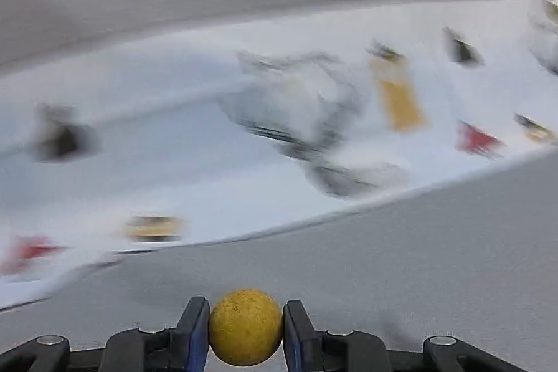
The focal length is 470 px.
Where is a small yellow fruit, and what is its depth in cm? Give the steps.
Pixel: (246, 318)
Endpoints: (245, 289), (245, 366)
Size in the image = 366 − 289 = 77 px
Actual size ≈ 2.2 cm
Depth = focal length × actual size / size in the image = 470 × 2.2 / 77 = 13.4 cm
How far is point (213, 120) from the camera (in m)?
0.536
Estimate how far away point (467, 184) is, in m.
0.516
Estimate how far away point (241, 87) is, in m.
0.540
